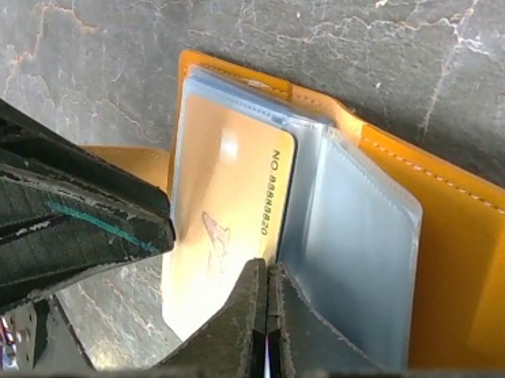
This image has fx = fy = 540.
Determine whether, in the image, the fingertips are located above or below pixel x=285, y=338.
above

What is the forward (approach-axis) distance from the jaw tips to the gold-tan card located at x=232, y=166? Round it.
3 cm

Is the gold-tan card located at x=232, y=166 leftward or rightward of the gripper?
left

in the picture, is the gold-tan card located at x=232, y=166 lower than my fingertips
no

